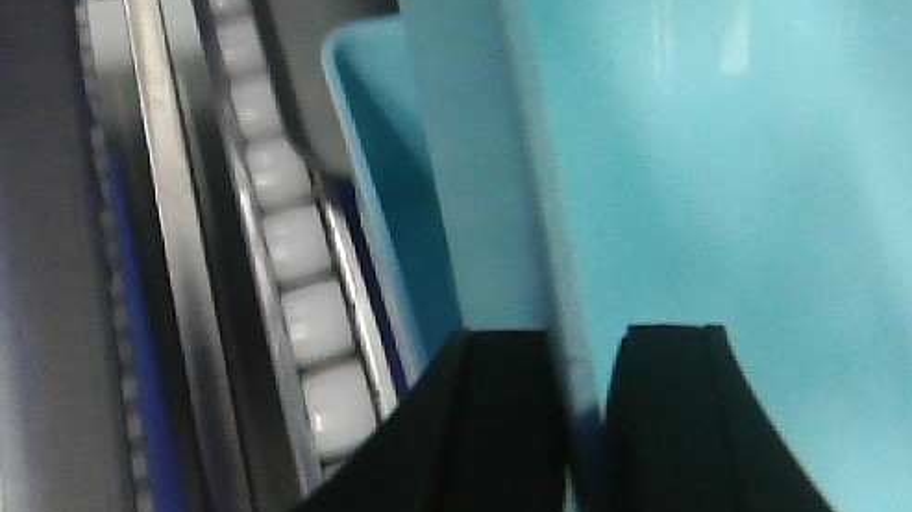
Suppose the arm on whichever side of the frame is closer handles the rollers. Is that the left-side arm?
Yes

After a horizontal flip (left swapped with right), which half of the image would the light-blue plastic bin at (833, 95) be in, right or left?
Left

